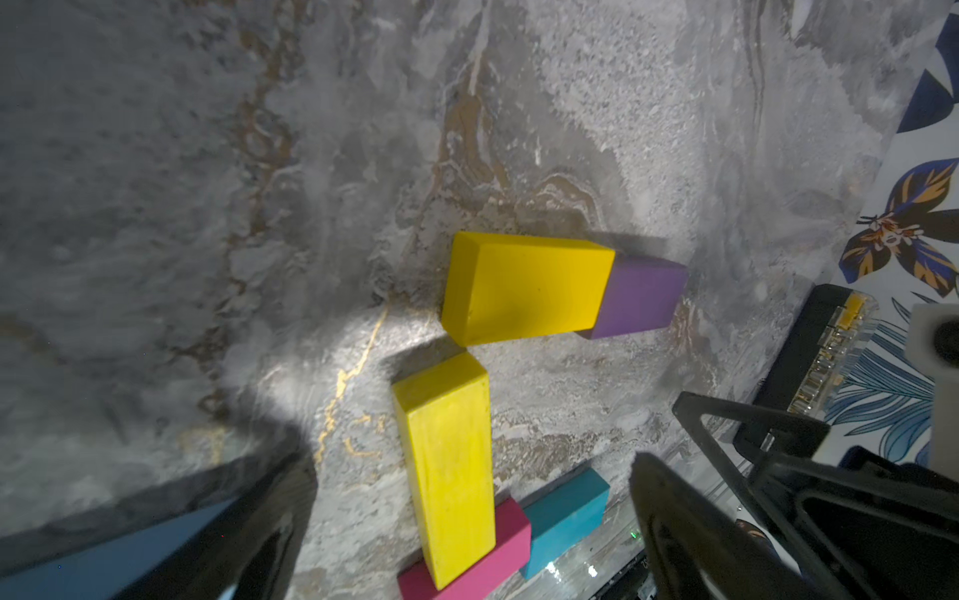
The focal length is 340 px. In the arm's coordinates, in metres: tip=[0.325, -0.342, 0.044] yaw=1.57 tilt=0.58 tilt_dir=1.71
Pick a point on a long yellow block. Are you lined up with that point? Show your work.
Long yellow block: pixel (441, 401)
Going straight down, the gripper lands at: (445, 436)
Gap right in the picture ≈ -0.001 m
Gap up in the picture ≈ 0.013 m
Picture right, in the arm's axes = (cos(yaw), sin(yaw)) = (cos(1.57), sin(1.57)) = (0.001, 1.000)
Picture up, in the arm's axes = (-sin(yaw), cos(yaw)) = (-1.000, 0.001)
Move = gap right × picture right + gap up × picture up = -0.001 × (0.001, 1.000) + 0.013 × (-1.000, 0.001) = (-0.013, -0.001) m
New position = tip + move = (0.325, -0.342) + (-0.013, -0.001) = (0.312, -0.343) m
Distance to move = √((-0.013)² + (-0.001)²) = 0.013 m
Lined up (within 0.02 m)? 0.013 < 0.02, so yes
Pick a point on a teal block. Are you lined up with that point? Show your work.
Teal block: pixel (564, 515)
Going straight down, the gripper lands at: (445, 436)
Gap right in the picture ≈ 0.067 m
Gap up in the picture ≈ -0.087 m
Picture right, in the arm's axes = (cos(yaw), sin(yaw)) = (cos(1.57), sin(1.57)) = (0.001, 1.000)
Picture up, in the arm's axes = (-sin(yaw), cos(yaw)) = (-1.000, 0.001)
Move = gap right × picture right + gap up × picture up = 0.067 × (0.001, 1.000) + (-0.087) × (-1.000, 0.001) = (0.087, 0.067) m
New position = tip + move = (0.325, -0.342) + (0.087, 0.067) = (0.412, -0.275) m
Distance to move = √(0.087² + 0.067²) = 0.110 m
Lined up (within 0.02 m)? 0.110 ≥ 0.02, so no
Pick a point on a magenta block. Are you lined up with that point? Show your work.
Magenta block: pixel (507, 557)
Going straight down, the gripper lands at: (445, 436)
Gap right in the picture ≈ 0.029 m
Gap up in the picture ≈ -0.084 m
Picture right, in the arm's axes = (cos(yaw), sin(yaw)) = (cos(1.57), sin(1.57)) = (0.001, 1.000)
Picture up, in the arm's axes = (-sin(yaw), cos(yaw)) = (-1.000, 0.001)
Move = gap right × picture right + gap up × picture up = 0.029 × (0.001, 1.000) + (-0.084) × (-1.000, 0.001) = (0.084, 0.029) m
New position = tip + move = (0.325, -0.342) + (0.084, 0.029) = (0.409, -0.313) m
Distance to move = √(0.084² + 0.029²) = 0.089 m
Lined up (within 0.02 m)? 0.089 ≥ 0.02, so no
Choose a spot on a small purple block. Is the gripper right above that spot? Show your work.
Small purple block: pixel (644, 286)
Going straight down, the gripper lands at: (445, 436)
Gap right in the picture ≈ 0.094 m
Gap up in the picture ≈ 0.028 m
Picture right, in the arm's axes = (cos(yaw), sin(yaw)) = (cos(1.57), sin(1.57)) = (0.001, 1.000)
Picture up, in the arm's axes = (-sin(yaw), cos(yaw)) = (-1.000, 0.001)
Move = gap right × picture right + gap up × picture up = 0.094 × (0.001, 1.000) + 0.028 × (-1.000, 0.001) = (-0.028, 0.094) m
New position = tip + move = (0.325, -0.342) + (-0.028, 0.094) = (0.297, -0.248) m
Distance to move = √((-0.028)² + 0.094²) = 0.098 m
Lined up (within 0.02 m)? 0.098 ≥ 0.02, so no
